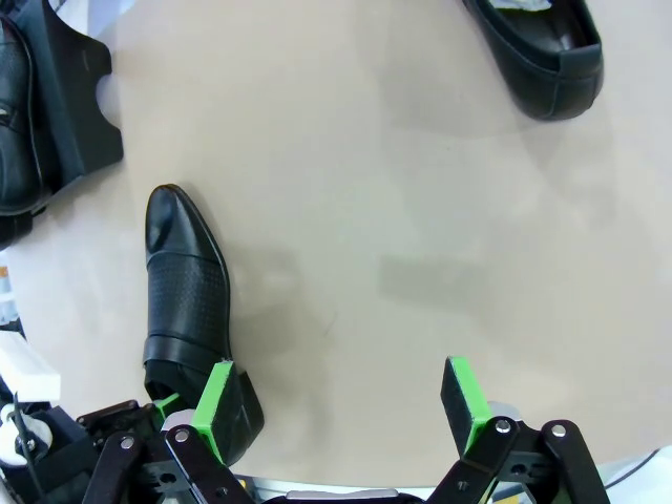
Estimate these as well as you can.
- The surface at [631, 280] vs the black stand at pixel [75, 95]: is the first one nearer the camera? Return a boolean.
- true
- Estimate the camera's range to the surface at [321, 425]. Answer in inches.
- 13.7 in
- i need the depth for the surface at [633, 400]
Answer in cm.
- 23.9 cm
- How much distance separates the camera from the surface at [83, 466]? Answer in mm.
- 162 mm
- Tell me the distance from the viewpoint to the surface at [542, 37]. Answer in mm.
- 184 mm
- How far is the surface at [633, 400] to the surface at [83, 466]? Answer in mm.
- 409 mm
